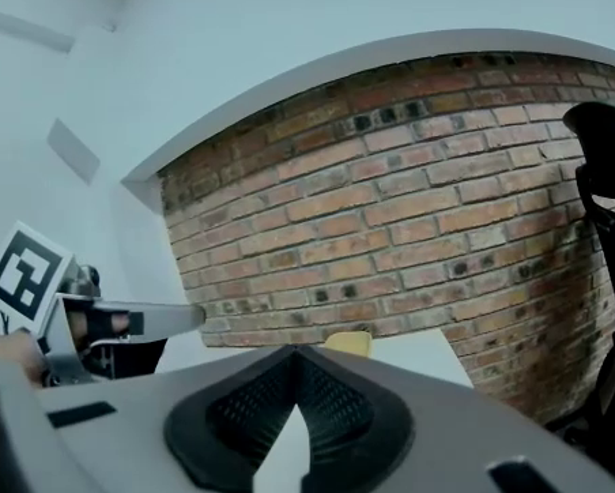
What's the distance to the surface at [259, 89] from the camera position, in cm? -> Approx. 38.7 cm.
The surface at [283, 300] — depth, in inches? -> Approx. 22.8 in.
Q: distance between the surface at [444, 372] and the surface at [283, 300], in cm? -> Approx. 43.4 cm.
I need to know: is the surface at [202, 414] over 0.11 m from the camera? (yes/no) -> No.
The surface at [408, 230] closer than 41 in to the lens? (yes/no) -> Yes.
